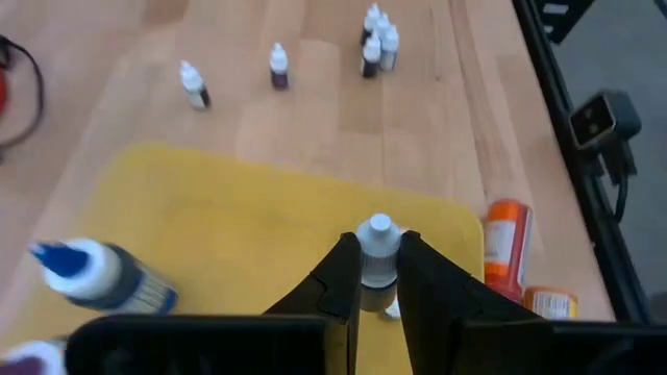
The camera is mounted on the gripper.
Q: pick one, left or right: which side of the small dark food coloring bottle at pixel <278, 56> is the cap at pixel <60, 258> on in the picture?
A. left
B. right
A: A. left
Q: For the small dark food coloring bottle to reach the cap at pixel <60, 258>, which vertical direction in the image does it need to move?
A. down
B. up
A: A. down
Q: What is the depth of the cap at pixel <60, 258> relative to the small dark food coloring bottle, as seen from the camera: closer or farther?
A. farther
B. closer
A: B. closer
